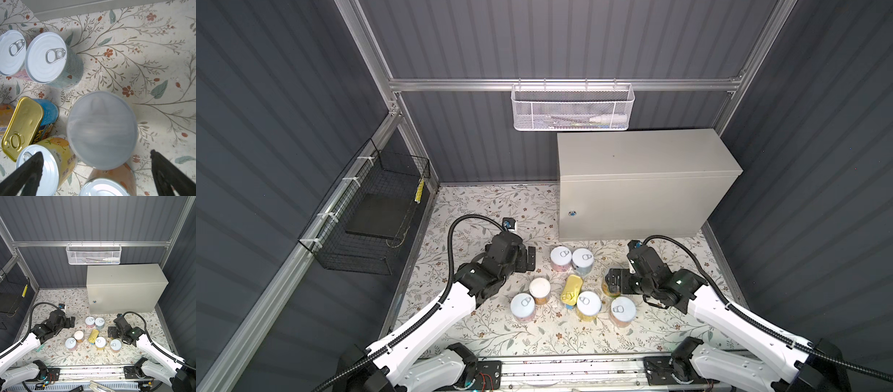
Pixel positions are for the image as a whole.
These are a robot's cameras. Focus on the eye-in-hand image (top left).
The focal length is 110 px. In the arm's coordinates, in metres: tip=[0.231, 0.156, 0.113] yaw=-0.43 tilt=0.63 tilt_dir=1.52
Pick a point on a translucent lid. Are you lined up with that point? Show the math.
Translucent lid: at (102, 130)
Spot straight below the gripper: (101, 150)
Gap right in the picture ≈ 0.001 m
Gap up in the picture ≈ 0.019 m
Picture right, in the arm's axes = (cos(yaw), sin(yaw)) = (cos(-0.43), sin(-0.43)) = (0.909, -0.417)
Picture up, in the arm's axes = (-sin(yaw), cos(yaw)) = (0.417, 0.909)
Move = gap right × picture right + gap up × picture up = 0.001 × (0.909, -0.417) + 0.019 × (0.417, 0.909) = (0.009, 0.017) m
Target = tip + move = (0.231, 0.156) + (0.009, 0.017) = (0.240, 0.173) m
Distance to move = √(0.009² + 0.017²) = 0.019 m
Lined up (within 0.02 m)? 0.019 < 0.02, so yes
